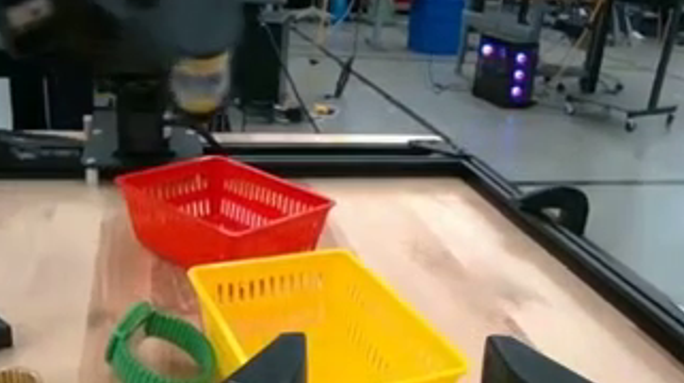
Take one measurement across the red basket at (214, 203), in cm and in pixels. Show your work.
Actual size ≈ 15.0 cm
Edge pixels: (130, 222), (320, 194)
Size in pixels = √((320 - 130)² + (222 - 194)²) = 192 px
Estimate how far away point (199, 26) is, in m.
0.417
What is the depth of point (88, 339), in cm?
45.3
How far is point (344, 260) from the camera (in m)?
0.466
